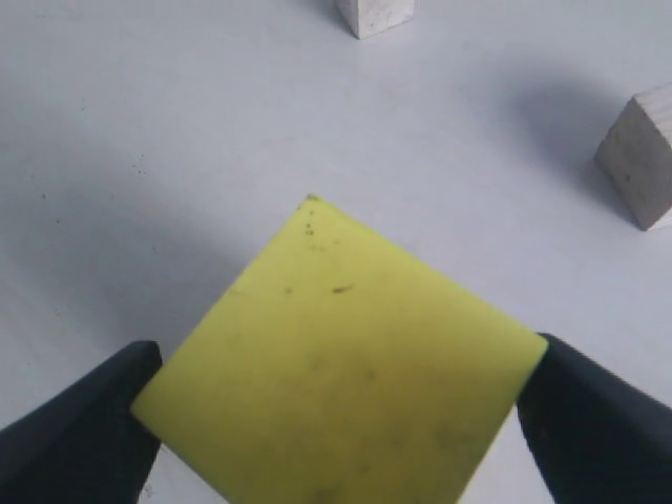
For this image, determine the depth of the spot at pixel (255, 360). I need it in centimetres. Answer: 10.5
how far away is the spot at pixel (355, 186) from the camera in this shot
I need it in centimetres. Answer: 28.4
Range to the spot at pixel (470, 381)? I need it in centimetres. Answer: 10.2
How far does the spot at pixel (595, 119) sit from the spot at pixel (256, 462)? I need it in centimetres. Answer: 27.1
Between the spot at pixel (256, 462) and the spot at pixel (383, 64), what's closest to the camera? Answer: spot at pixel (256, 462)
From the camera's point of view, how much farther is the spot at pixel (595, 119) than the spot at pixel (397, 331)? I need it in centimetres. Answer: 18.4
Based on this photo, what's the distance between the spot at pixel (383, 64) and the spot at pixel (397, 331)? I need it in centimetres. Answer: 24.8
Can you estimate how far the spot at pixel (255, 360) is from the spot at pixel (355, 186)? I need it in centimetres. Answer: 18.8
